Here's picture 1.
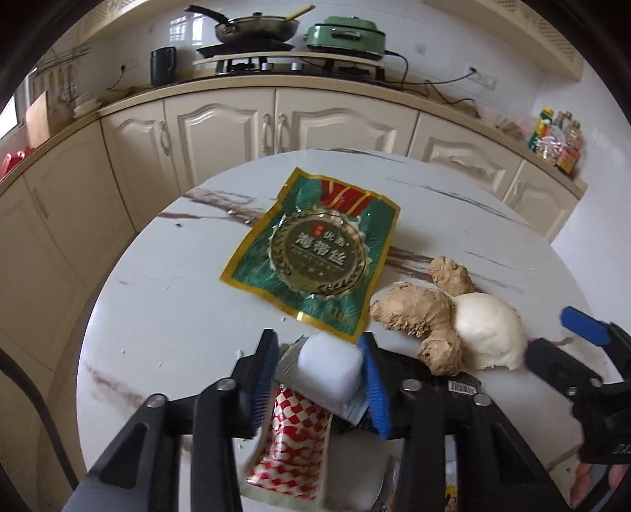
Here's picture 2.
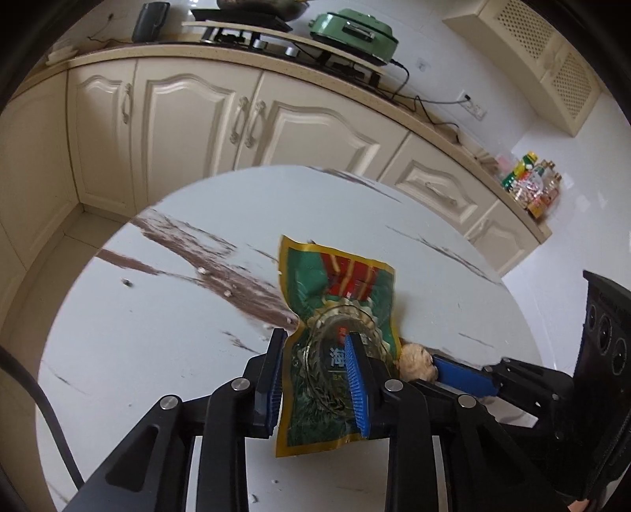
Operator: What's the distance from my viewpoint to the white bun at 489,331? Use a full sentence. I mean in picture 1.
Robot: From where the picture was taken, the white bun at 489,331 is about 127 millimeters away.
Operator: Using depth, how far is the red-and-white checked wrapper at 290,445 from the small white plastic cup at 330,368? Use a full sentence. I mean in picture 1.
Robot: Measured point to point, the red-and-white checked wrapper at 290,445 and the small white plastic cup at 330,368 are 40 millimeters apart.
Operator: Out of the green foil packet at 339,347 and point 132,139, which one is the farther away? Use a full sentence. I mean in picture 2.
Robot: Ranking the green foil packet at 339,347 and point 132,139 by depth, the farther comes out as point 132,139.
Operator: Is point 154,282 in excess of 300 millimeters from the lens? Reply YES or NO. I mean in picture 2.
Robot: NO
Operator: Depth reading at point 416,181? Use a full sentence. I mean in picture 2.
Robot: The range from the camera to point 416,181 is 681 millimeters.
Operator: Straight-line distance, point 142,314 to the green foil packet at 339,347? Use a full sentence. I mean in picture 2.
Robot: A straight line from point 142,314 to the green foil packet at 339,347 would be 106 millimeters long.
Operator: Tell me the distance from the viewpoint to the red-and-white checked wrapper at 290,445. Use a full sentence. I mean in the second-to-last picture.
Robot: By my estimate, the red-and-white checked wrapper at 290,445 is 90 millimeters from the camera.
